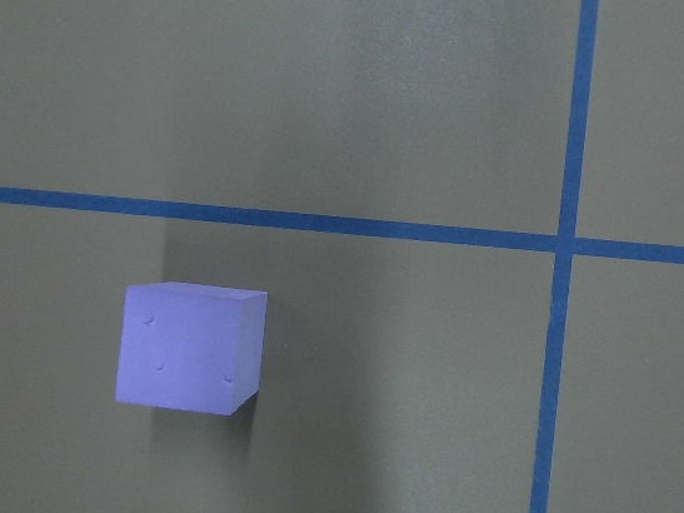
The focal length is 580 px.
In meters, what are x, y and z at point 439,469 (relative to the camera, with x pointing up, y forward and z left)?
(-0.127, 0.340, -0.058)

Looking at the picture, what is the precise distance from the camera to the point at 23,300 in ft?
1.204

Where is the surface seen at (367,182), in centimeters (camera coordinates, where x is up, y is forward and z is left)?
(4.5, 34.6, -1.5)

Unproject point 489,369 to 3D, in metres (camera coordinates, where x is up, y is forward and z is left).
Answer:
(-0.067, 0.338, -0.087)

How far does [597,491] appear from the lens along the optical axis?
33.2 centimetres

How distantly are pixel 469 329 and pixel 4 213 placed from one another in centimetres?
29.8

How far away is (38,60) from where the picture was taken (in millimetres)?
367

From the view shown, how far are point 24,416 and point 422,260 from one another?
0.874 feet

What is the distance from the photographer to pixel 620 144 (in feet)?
1.088

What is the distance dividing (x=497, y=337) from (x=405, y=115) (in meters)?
0.142

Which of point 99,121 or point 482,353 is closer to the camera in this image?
point 482,353

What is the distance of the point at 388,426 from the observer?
344mm

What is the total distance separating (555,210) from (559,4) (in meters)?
0.121

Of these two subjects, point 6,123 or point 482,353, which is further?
point 6,123

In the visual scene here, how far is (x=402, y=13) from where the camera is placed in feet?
1.130

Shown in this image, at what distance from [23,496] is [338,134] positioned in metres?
0.300

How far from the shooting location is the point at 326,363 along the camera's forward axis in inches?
13.68

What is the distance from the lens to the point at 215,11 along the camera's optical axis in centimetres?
35.6

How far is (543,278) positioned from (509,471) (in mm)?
115

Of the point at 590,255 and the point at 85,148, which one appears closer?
the point at 590,255

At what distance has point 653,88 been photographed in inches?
12.99
